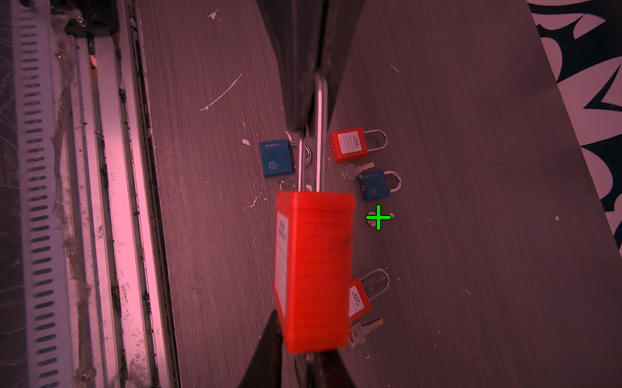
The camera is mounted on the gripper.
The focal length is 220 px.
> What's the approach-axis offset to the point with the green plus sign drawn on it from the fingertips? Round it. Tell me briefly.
Something like 20 cm.
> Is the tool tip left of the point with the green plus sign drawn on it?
yep
